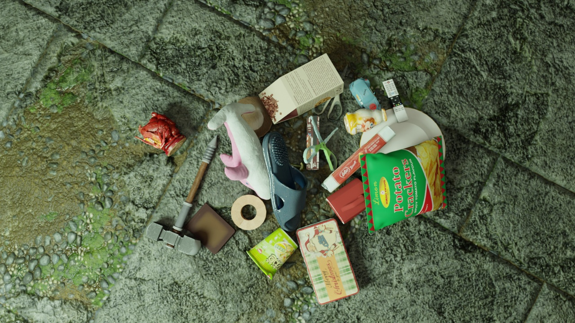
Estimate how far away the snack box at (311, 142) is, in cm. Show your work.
Edge pixels: (314, 115), (314, 170)
Actual size across the view ≈ 14.6 cm
Size in the image = 170 − 115 = 55 px
Focal length ≈ 410 px
Distance = focal length × actual size / size in the image = 410 × 14.6 / 55 = 108.8 cm
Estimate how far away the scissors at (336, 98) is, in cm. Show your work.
Edge pixels: (348, 64), (312, 111)
Actual size across the view ≈ 16.3 cm
Size in the image = √((348 − 312)² + (111 − 64)²) = 59 px
Distance = focal length × actual size / size in the image = 410 × 16.3 / 59 = 113.3 cm
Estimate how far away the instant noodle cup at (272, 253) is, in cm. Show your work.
Edge pixels: (257, 266), (290, 236)
Actual size across the view ≈ 11.4 cm
Size in the image = √((290 − 257)² + (266 − 236)²) = 45 px
Distance = focal length × actual size / size in the image = 410 × 11.4 / 45 = 103.9 cm
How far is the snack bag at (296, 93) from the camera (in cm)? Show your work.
Edge pixels: (265, 109), (337, 71)
Actual size across the view ≈ 21.5 cm
Size in the image = √((337 − 265)² + (109 − 71)²) = 81 px
Distance = focal length × actual size / size in the image = 410 × 21.5 / 81 = 108.8 cm
